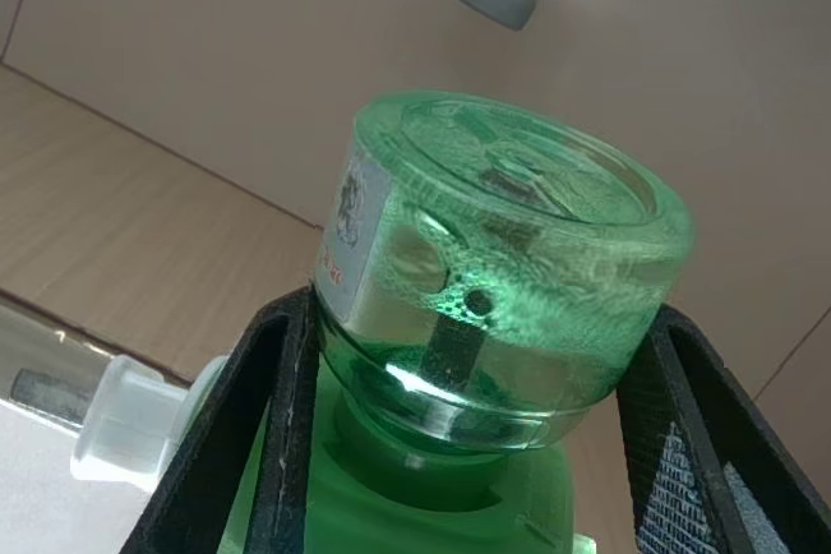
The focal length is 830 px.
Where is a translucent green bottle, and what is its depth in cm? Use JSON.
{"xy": [507, 239], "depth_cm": 9.2}
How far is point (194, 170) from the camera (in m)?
0.36
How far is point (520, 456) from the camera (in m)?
0.12
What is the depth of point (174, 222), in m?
0.31
